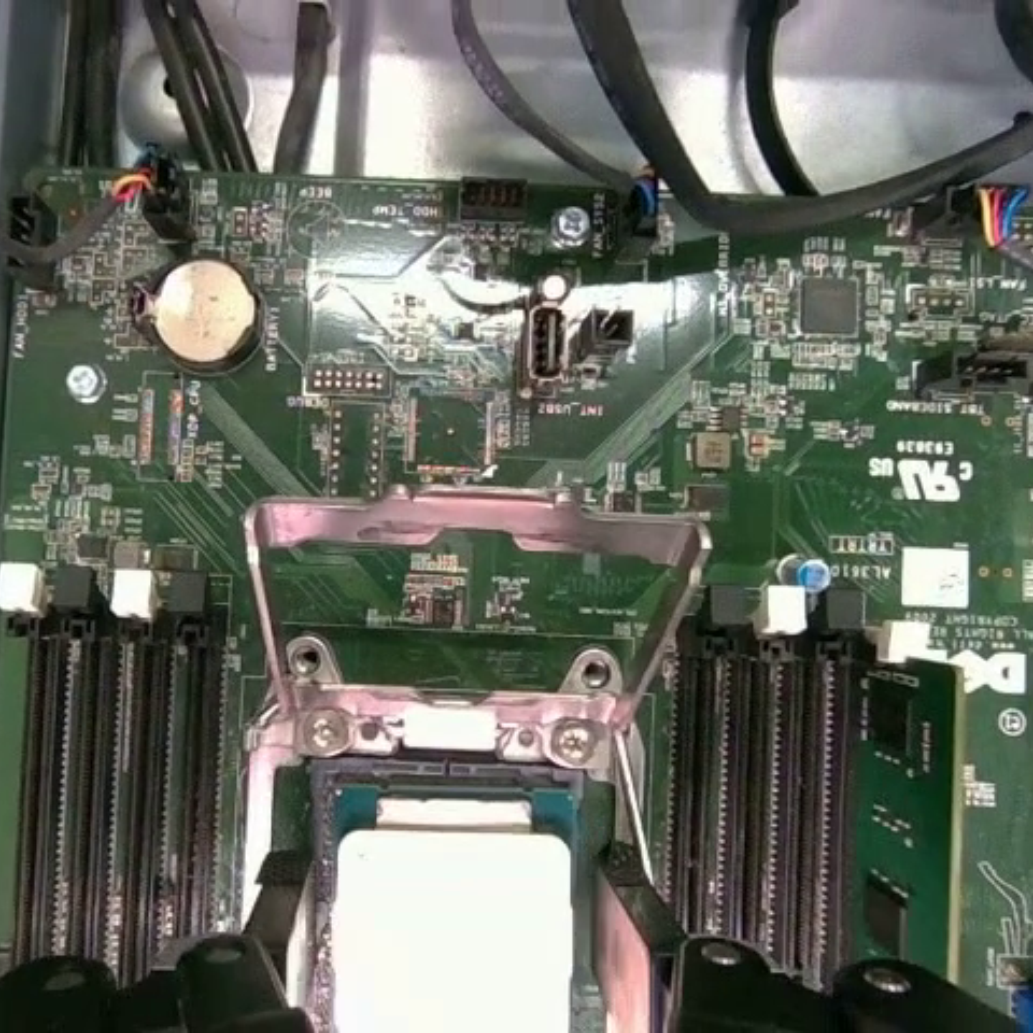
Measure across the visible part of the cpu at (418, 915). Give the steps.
Physical span ≈ 4.3 cm
Edge pixels: (332, 915), (573, 915)
Span in pixels = 573 - 332 = 241 px
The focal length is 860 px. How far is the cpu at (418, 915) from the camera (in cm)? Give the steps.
Distance from the camera = focal length × physical span / span in pixels = 860 × 4.3 / 241 = 15.3 cm
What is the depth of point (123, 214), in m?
0.170
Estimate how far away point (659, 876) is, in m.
0.164
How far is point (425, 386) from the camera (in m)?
0.168
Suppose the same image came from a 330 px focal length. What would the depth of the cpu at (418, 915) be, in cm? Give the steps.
Distance from the camera = focal length × physical span / span in pixels = 330 × 4.3 / 241 = 5.9 cm
